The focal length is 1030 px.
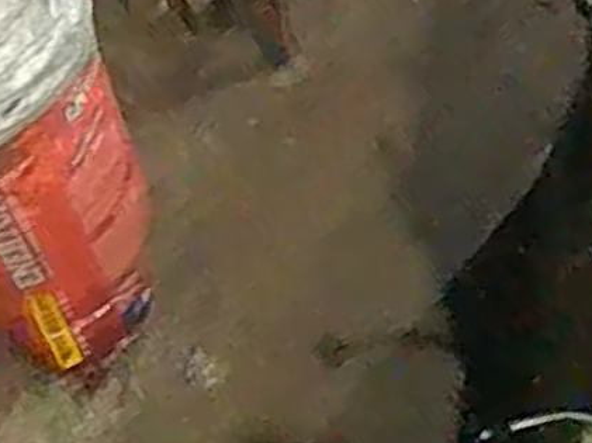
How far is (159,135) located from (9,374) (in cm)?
61.5

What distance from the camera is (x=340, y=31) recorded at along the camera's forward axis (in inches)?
81.03

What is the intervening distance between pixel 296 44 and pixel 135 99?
0.34 m

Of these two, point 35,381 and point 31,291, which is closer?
point 31,291

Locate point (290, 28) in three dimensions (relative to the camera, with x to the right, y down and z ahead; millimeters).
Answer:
(-12, -387, 2077)

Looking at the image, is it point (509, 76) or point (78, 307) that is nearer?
point (78, 307)

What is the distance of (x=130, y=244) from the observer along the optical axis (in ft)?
5.06

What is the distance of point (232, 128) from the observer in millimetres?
2058

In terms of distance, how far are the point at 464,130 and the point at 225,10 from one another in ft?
1.74

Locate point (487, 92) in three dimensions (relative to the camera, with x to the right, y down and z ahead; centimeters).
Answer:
(36.0, -24.4, 197.0)

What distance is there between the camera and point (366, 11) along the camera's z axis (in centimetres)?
203.9

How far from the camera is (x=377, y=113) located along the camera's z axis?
6.652 ft

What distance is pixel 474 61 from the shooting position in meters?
1.98

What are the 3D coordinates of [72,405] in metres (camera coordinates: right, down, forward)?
(-0.368, 0.303, 1.684)

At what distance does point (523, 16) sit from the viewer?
6.332 feet

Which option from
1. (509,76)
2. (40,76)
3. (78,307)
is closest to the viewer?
(40,76)

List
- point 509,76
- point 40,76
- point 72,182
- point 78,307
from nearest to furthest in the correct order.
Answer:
1. point 40,76
2. point 72,182
3. point 78,307
4. point 509,76

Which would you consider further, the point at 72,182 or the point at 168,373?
the point at 168,373

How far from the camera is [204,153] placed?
2.06 m

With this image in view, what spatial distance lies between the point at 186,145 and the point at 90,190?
0.66m

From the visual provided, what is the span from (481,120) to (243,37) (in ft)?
1.63

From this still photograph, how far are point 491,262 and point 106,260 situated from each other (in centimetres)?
70.5

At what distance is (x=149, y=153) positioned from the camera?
2.06 metres
